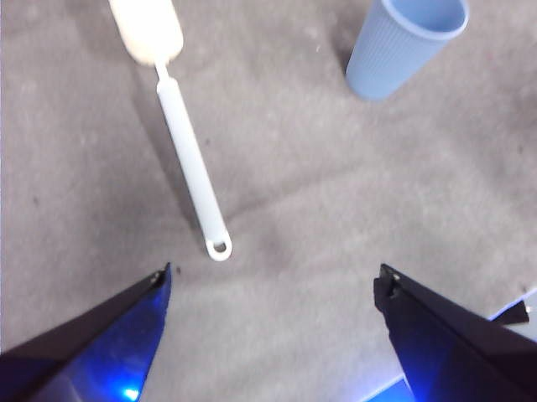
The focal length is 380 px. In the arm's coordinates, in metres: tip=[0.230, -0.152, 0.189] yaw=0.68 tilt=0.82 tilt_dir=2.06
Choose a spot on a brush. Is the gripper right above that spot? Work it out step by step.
Brush: at (180, 142)
Going straight down, the gripper lands at: (229, 334)
Gap right in the image: about -0.050 m
Gap up in the image: about 0.151 m
Image right, in the arm's axes = (cos(yaw), sin(yaw)) = (cos(0.68), sin(0.68)) = (0.778, 0.629)
Image up, in the arm's axes = (-sin(yaw), cos(yaw)) = (-0.629, 0.778)
Move = gap right * image right + gap up * image up = -0.050 * (0.778, 0.629) + 0.151 * (-0.629, 0.778) = (-0.134, 0.086) m
Target = tip + move = (0.230, -0.152) + (-0.134, 0.086) = (0.096, -0.066) m
Distance to move = sqrt((-0.134)^2 + 0.086^2) = 0.159 m
Lined up (within 0.02 m)? 0.159 >= 0.02, so no
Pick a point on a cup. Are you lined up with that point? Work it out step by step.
Cup: at (403, 46)
Going straight down, the gripper lands at: (229, 334)
Gap right in the image: about 0.131 m
Gap up in the image: about 0.231 m
Image right, in the arm's axes = (cos(yaw), sin(yaw)) = (cos(0.68), sin(0.68)) = (0.778, 0.629)
Image up, in the arm's axes = (-sin(yaw), cos(yaw)) = (-0.629, 0.778)
Move = gap right * image right + gap up * image up = 0.131 * (0.778, 0.629) + 0.231 * (-0.629, 0.778) = (-0.043, 0.262) m
Target = tip + move = (0.230, -0.152) + (-0.043, 0.262) = (0.187, 0.110) m
Distance to move = sqrt((-0.043)^2 + 0.262^2) = 0.266 m
Lined up (within 0.02 m)? 0.266 >= 0.02, so no
